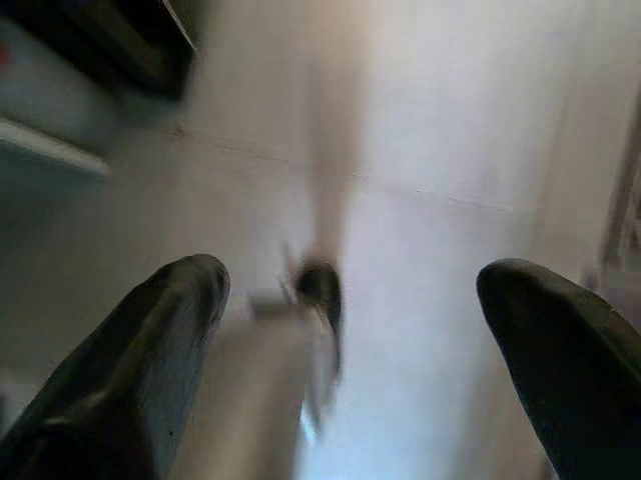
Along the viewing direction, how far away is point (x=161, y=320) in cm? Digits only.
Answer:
6.9
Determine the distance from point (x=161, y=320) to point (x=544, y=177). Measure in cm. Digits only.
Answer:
70.2
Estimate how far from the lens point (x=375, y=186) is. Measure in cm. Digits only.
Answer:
63.9
